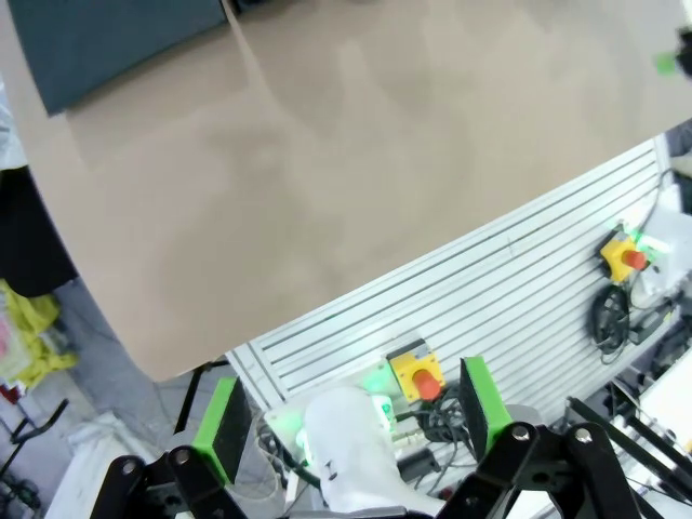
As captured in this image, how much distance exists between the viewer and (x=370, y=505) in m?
0.432

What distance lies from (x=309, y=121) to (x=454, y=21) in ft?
0.754

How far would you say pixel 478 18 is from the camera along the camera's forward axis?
1.373 feet

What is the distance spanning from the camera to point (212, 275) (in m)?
0.444

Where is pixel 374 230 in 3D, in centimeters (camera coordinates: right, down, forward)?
(2.9, -4.3, 46.9)

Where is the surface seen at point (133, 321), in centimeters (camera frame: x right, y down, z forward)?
(-27.3, 6.9, 43.8)

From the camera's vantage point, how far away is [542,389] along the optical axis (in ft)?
2.583

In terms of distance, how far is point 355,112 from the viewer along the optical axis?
16.79 inches

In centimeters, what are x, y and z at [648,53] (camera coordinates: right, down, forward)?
(53.3, -38.2, 47.7)

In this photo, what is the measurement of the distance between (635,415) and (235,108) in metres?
1.067

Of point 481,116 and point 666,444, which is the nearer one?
point 481,116

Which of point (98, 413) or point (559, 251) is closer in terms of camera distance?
point (559, 251)

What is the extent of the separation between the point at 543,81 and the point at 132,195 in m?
0.552

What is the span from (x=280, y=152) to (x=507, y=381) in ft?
2.113

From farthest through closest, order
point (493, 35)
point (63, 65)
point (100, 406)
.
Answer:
point (100, 406), point (493, 35), point (63, 65)

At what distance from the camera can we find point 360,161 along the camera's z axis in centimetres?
44.3

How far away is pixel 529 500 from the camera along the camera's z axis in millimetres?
783

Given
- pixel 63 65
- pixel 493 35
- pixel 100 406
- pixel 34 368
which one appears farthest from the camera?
pixel 100 406

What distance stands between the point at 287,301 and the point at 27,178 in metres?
0.880

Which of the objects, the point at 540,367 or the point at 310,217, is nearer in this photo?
the point at 310,217

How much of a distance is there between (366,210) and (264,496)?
5.697ft

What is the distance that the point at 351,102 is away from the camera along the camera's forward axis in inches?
16.64

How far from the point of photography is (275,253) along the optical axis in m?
0.452
